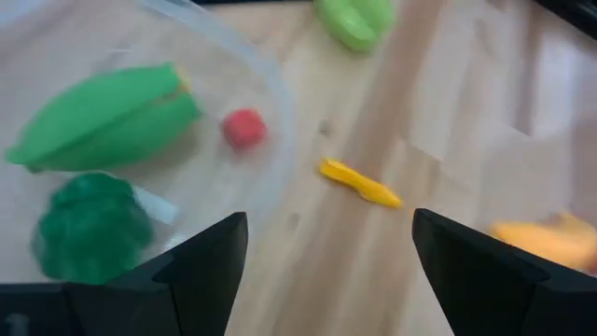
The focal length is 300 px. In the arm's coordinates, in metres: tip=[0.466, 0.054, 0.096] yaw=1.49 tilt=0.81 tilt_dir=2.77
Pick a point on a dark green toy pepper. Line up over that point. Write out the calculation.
Dark green toy pepper: at (94, 232)
Going straight down, the gripper lands at: (274, 258)
Error right in the picture ≈ -0.086 m
Error up in the picture ≈ 0.000 m
Picture right, in the arm's axes = (cos(yaw), sin(yaw)) = (cos(1.49), sin(1.49)) = (0.081, 0.997)
Picture up, in the arm's axes = (-sin(yaw), cos(yaw)) = (-0.997, 0.081)
Move = error right · picture right + error up · picture up = -0.086 · (0.081, 0.997) + 0.000 · (-0.997, 0.081) = (-0.007, -0.086) m
Goal = tip + move = (0.466, 0.054) + (-0.007, -0.086) = (0.459, -0.032) m
Distance to move = √((-0.007)² + (-0.086)²) = 0.086 m
Lined up already (within 0.02 m)? 0.086 ≥ 0.02, so no
